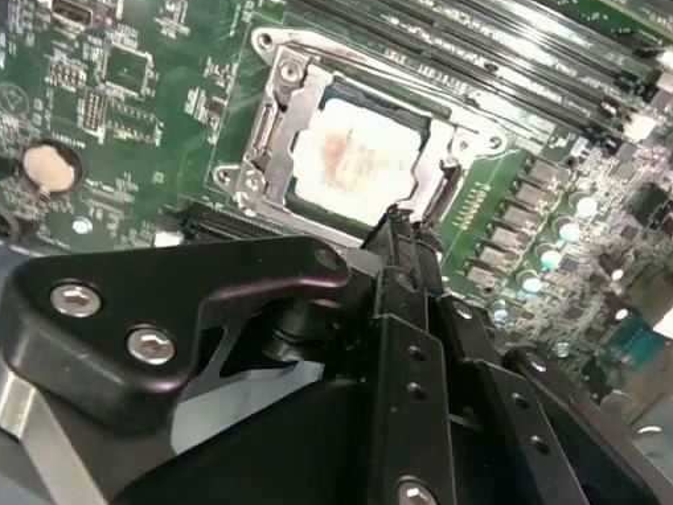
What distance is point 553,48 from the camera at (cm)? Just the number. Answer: 18.4
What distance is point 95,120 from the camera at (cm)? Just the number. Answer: 21.2
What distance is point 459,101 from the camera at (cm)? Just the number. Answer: 19.6
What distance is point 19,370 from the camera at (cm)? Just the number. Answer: 6.9
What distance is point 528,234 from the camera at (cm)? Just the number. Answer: 22.0
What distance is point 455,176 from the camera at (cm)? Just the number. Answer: 20.7
